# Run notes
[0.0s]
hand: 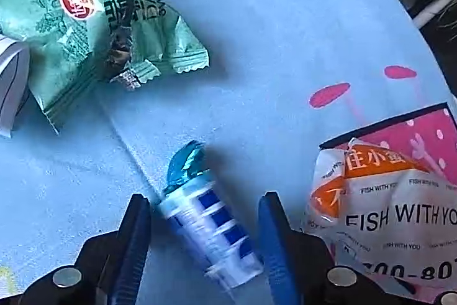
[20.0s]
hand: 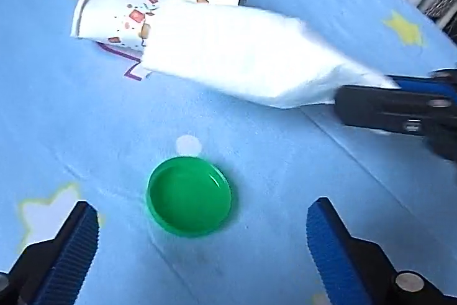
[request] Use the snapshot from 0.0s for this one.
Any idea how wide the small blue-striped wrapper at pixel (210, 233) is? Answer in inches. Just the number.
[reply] 0.7
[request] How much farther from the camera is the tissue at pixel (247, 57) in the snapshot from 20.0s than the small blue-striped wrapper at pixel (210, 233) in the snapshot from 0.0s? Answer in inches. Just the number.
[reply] 1.6
